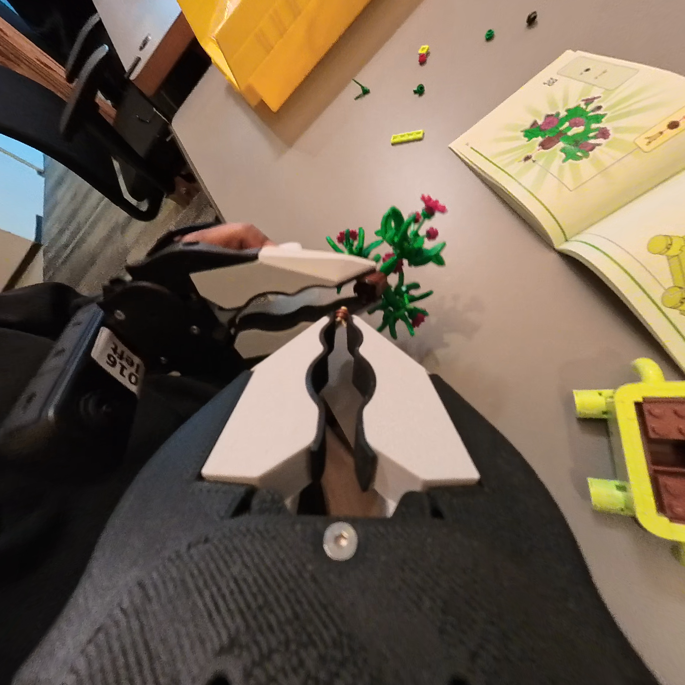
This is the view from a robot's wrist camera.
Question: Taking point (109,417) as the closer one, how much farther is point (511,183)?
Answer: roughly 0.071 m

